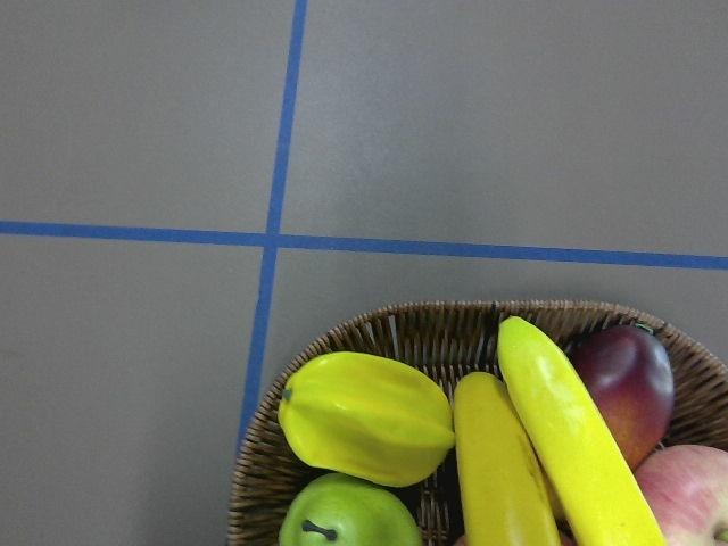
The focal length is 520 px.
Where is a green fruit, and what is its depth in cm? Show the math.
Location: (339, 511)
Endpoints: (289, 509), (406, 509)
Size in the image = 406 - 289 = 117 px
Physical size ~ 5.7 cm
Distance = focal length * physical size / size in the image = 520 * 5.7 / 117 = 25.3 cm
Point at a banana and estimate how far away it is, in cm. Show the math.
Location: (562, 398)
Endpoints: (538, 455), (604, 422)
Size in the image = sqrt((604 - 538)**2 + (455 - 422)**2) = 74 px
Physical size ~ 3.1 cm
Distance = focal length * physical size / size in the image = 520 * 3.1 / 74 = 21.8 cm
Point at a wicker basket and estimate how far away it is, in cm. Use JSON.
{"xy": [444, 338], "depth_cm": 30.2}
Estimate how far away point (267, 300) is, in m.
0.348
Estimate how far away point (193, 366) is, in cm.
33.3
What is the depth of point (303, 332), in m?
0.343
